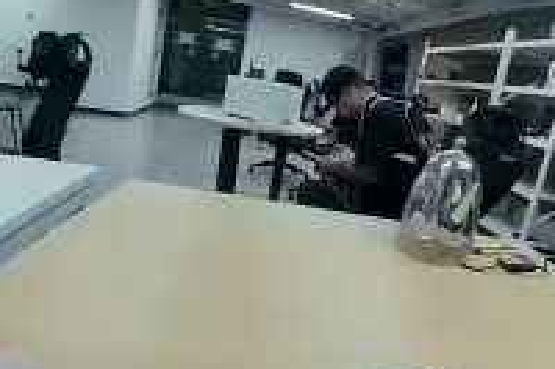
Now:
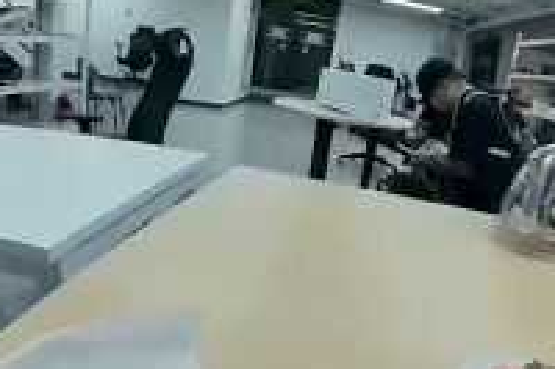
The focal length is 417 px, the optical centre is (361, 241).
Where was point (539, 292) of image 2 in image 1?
[441, 298]
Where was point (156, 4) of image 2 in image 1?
[59, 8]
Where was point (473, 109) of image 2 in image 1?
[378, 115]
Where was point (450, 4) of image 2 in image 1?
[361, 11]
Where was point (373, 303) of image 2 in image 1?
[265, 321]
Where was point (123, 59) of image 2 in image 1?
[24, 66]
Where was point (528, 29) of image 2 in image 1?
[436, 36]
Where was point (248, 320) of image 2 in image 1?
[129, 348]
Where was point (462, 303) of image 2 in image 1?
[359, 315]
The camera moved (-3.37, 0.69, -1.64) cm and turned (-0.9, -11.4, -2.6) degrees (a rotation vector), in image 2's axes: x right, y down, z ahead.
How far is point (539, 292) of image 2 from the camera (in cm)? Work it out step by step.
In image 1: (441, 298)
Lens distortion: too large to triangulate
Depth: about 62.5 cm
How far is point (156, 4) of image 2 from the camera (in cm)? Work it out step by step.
In image 1: (59, 8)
Lens distortion: too large to triangulate
Depth: about 519.7 cm
